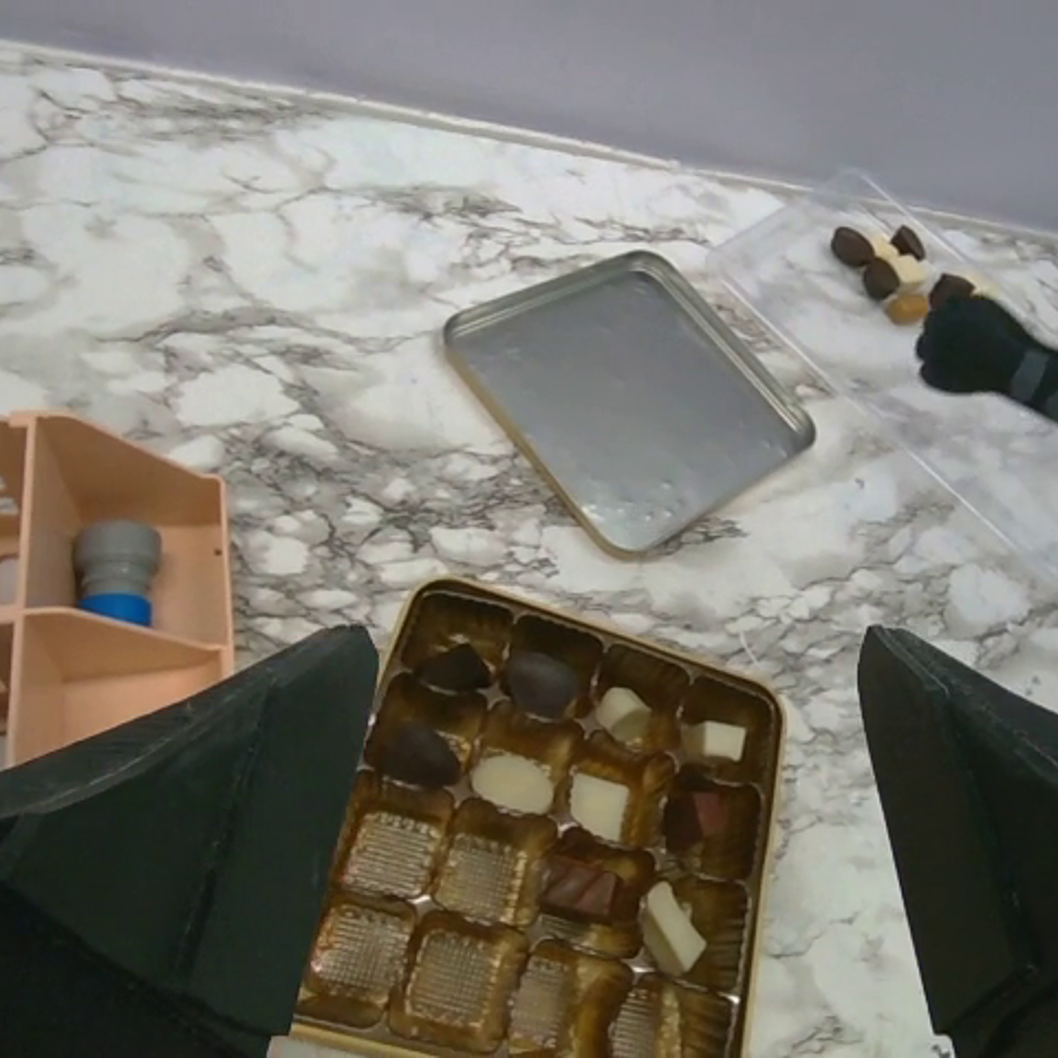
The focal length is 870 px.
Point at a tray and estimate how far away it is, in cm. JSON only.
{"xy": [613, 375], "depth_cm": 54.6}
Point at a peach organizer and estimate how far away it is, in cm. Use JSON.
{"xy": [40, 673], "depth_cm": 30.2}
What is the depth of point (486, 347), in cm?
52.3
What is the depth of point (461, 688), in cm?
37.1
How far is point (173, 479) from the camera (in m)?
0.374
